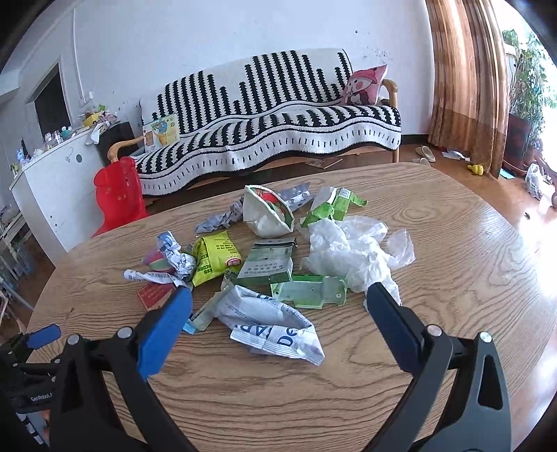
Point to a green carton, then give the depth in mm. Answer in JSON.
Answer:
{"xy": [269, 266], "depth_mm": 234}

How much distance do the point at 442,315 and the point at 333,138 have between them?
927 millimetres

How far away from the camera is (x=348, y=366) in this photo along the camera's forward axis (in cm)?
16.3

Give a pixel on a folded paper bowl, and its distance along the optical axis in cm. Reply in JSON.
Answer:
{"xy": [268, 216], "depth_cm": 29.6}

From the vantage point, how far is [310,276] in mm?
220

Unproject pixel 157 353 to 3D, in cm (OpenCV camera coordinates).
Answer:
(-4.9, 5.1, 6.5)

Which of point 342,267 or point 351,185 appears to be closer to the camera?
point 342,267

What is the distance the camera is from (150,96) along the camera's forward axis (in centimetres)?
118.8

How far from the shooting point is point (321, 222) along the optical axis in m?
0.258

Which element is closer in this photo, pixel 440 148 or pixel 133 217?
pixel 133 217

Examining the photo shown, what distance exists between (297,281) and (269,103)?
138.0 centimetres

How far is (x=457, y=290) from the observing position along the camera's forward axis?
187mm

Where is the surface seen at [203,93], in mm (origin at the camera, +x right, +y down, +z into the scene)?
(-541, -948, 1220)

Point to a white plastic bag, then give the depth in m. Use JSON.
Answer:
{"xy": [354, 250], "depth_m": 0.229}

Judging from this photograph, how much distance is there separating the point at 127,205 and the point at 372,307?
1178 mm

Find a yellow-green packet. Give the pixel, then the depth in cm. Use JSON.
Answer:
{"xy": [216, 257], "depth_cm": 26.0}

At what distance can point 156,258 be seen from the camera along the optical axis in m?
0.268

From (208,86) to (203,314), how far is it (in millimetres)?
1538

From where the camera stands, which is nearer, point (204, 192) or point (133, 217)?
point (133, 217)

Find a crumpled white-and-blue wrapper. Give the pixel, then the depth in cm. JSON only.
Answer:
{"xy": [274, 329], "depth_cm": 16.8}

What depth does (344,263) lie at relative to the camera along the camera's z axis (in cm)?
22.4

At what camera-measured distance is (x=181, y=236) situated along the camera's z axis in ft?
1.245
